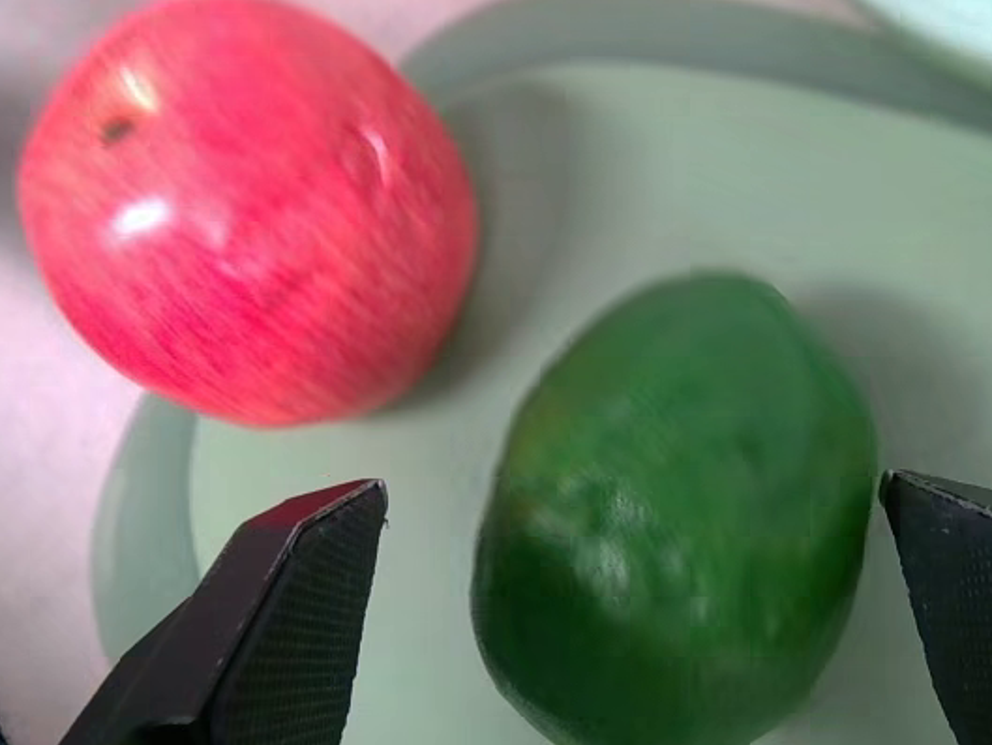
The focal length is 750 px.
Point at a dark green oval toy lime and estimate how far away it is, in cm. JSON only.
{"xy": [674, 522], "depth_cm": 8.7}
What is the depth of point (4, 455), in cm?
21.8
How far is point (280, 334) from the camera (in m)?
0.126
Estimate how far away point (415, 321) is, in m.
0.137
